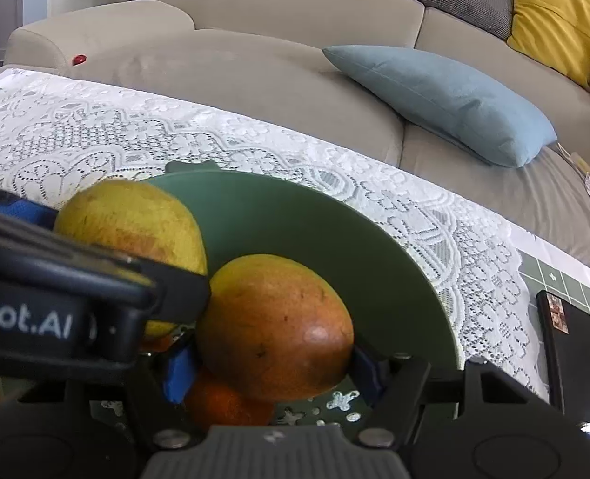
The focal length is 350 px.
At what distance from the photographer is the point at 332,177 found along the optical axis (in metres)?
0.383

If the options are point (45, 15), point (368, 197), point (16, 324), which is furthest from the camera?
point (45, 15)

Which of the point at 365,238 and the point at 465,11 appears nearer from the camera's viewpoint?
the point at 365,238

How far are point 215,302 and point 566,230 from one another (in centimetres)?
62.6

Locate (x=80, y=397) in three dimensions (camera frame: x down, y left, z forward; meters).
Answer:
(0.035, 0.048, 0.061)

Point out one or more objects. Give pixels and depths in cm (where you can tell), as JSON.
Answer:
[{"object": "black phone", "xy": [578, 351]}, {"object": "pear", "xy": [131, 221], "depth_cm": 10.9}, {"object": "orange-red mango", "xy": [276, 330], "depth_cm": 10.7}]

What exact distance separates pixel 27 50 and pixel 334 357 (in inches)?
38.43

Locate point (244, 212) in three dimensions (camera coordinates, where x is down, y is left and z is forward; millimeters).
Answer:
(-16, 30, 206)

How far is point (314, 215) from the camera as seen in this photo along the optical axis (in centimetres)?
20.3

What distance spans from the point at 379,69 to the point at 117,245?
0.624 metres

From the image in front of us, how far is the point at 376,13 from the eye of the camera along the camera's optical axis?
92.6 cm

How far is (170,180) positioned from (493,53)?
1149mm

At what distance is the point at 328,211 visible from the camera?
20.0cm

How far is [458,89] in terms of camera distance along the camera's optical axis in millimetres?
521

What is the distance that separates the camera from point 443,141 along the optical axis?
56.8cm

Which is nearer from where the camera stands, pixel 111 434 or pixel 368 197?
pixel 111 434

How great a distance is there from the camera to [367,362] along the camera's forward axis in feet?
0.343

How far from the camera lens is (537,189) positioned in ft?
1.726
